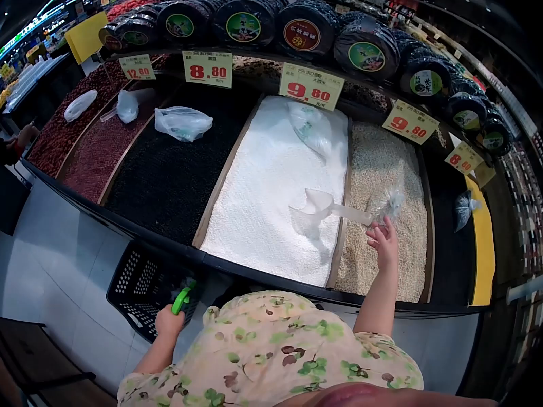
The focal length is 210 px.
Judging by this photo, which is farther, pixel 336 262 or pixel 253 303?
pixel 336 262

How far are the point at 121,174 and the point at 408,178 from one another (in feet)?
3.629

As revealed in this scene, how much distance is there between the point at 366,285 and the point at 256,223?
400 mm

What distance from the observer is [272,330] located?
0.895 ft

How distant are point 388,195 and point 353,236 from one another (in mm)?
183

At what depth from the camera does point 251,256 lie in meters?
0.574

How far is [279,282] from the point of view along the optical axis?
0.542 metres

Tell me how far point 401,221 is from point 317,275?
1.264 ft

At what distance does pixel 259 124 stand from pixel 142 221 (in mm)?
545

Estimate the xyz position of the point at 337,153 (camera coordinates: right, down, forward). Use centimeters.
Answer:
(23.8, -17.7, 70.1)

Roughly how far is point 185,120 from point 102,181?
41.0cm

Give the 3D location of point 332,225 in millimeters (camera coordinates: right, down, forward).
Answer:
(189, 67, 621)

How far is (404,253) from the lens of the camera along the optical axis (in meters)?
0.619

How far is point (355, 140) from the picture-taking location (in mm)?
814

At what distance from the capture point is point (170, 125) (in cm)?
63.9

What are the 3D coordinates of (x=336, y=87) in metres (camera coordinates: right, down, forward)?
(0.232, -0.399, 0.615)

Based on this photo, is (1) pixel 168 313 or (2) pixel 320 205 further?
(2) pixel 320 205

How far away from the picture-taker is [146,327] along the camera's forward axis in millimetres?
678

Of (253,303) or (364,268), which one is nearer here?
(253,303)

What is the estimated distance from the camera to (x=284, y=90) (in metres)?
0.692

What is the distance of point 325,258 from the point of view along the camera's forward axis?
0.583 m

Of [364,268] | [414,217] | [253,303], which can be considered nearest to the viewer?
[253,303]

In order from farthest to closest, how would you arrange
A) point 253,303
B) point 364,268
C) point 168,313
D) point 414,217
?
point 414,217, point 364,268, point 168,313, point 253,303
